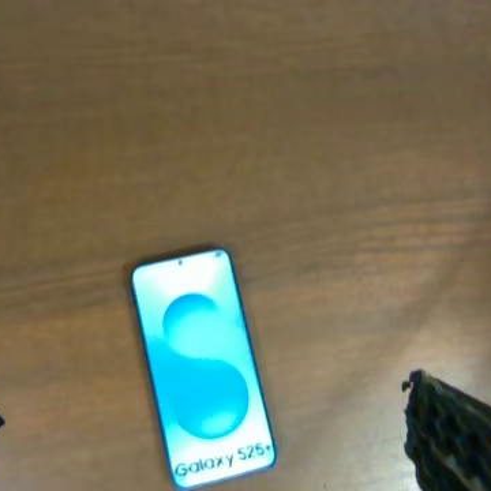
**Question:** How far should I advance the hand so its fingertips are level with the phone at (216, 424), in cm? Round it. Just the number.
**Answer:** 15

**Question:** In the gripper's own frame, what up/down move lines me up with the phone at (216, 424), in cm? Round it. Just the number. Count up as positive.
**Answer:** -17

